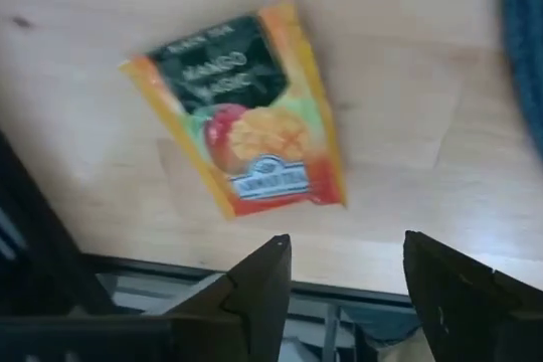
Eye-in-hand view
Prompt: left or right of the jaws: the tea sachet at (249, 111)
Response: Left

Prompt: From the tips of the fingers, how far forward along the approach axis is the tea sachet at (249, 111)?
Response: 1.7 cm

